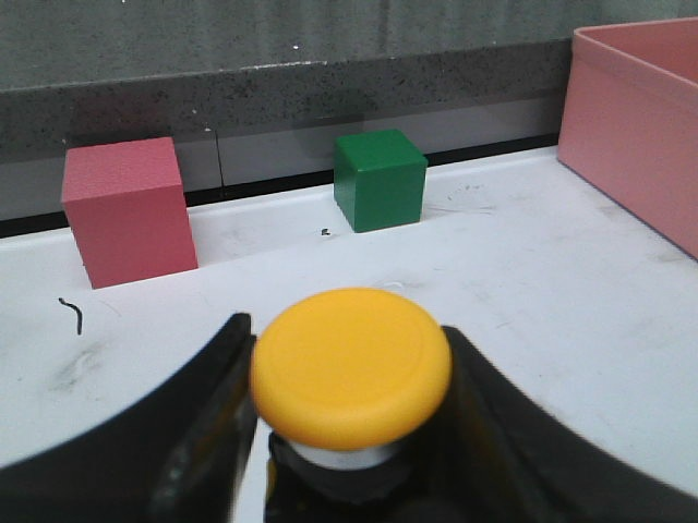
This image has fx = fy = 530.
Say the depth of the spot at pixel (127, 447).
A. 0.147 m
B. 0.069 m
B.
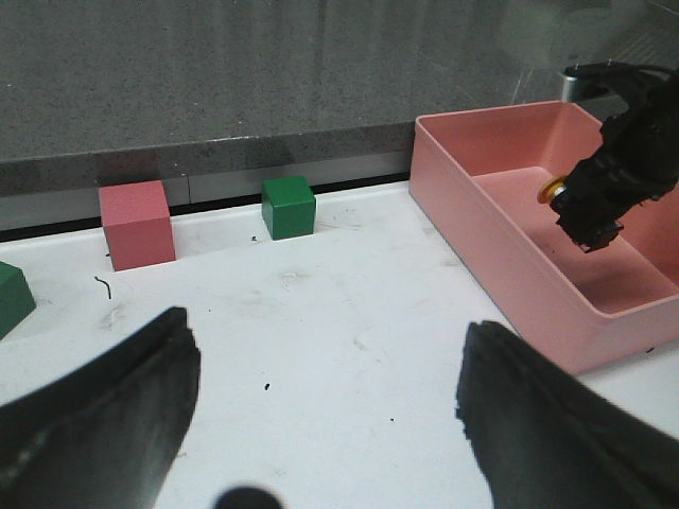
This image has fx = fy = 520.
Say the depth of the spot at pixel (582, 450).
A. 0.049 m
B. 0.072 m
B.
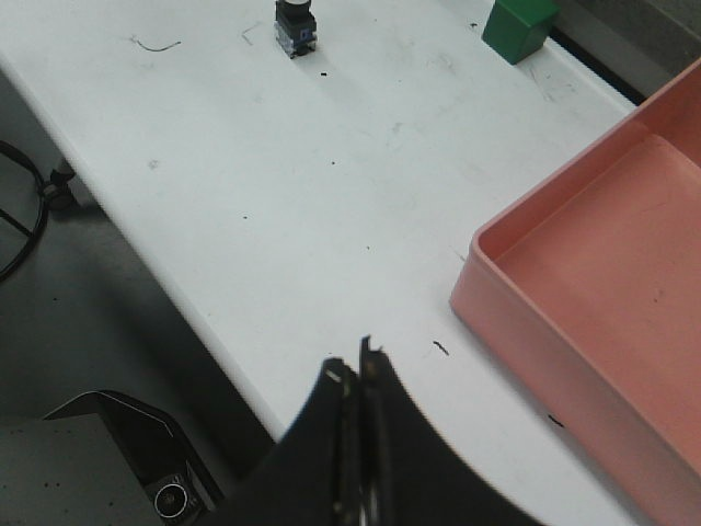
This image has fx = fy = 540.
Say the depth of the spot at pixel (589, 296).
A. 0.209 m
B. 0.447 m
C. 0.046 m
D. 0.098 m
B.
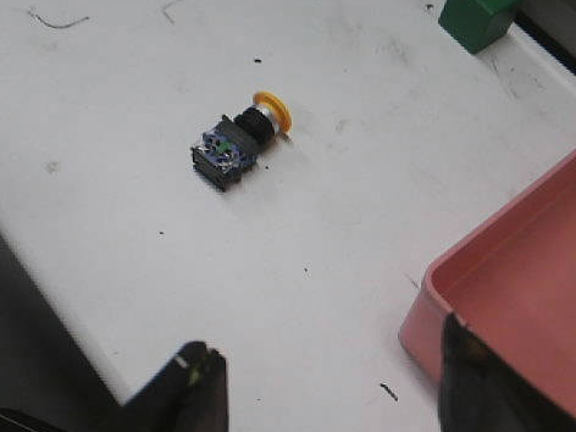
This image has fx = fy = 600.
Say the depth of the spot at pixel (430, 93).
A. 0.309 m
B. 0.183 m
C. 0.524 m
C.
